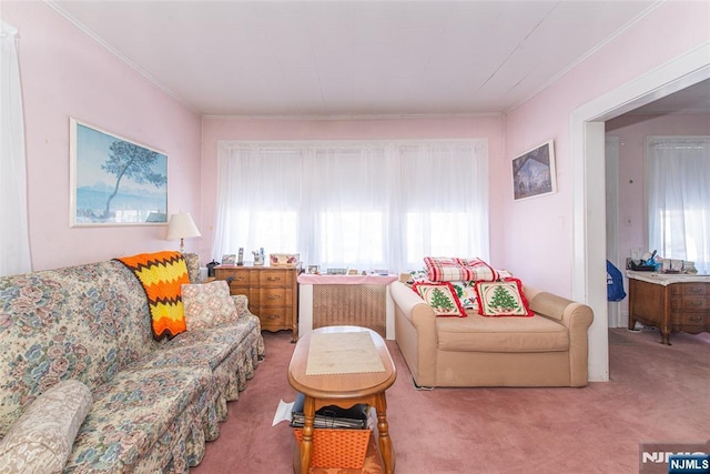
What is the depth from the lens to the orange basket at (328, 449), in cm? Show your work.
Edges: (296, 439), (369, 441)
Real size across the view ≈ 36.4 cm
Apparent size = √((369 - 296)² + (441 - 439)²) = 73 px
Focal length ≈ 280 px
Depth = focal length · real size / apparent size = 280 · 36.4 / 73 = 139.6 cm
